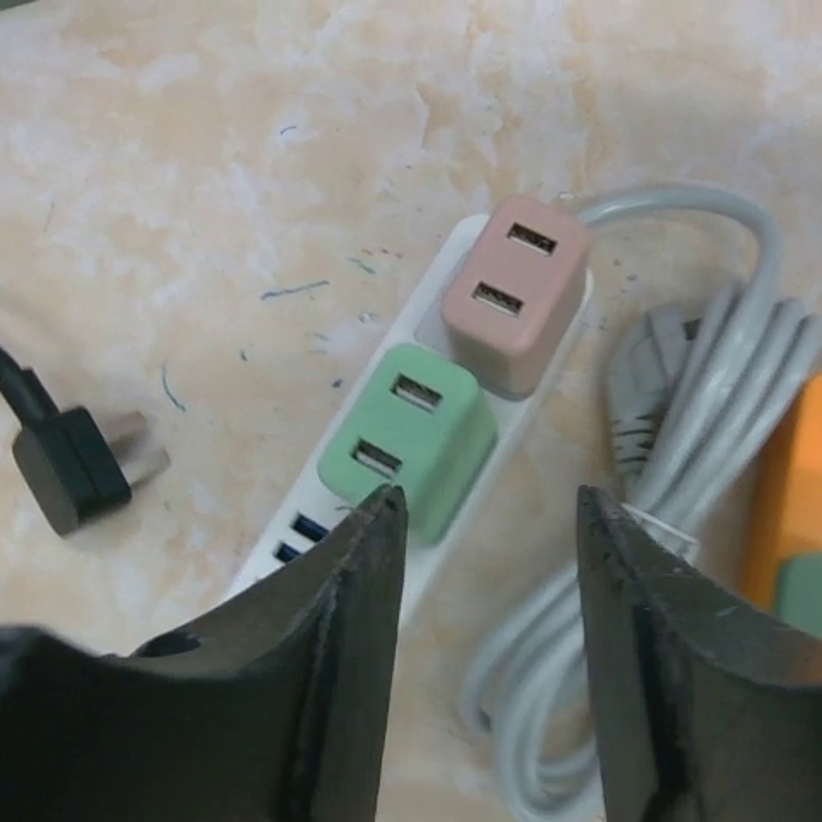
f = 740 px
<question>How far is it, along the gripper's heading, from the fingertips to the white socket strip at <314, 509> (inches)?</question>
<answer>approximately 1.3 inches</answer>
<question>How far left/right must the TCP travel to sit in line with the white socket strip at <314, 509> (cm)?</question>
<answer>5.1 centimeters to the left</answer>
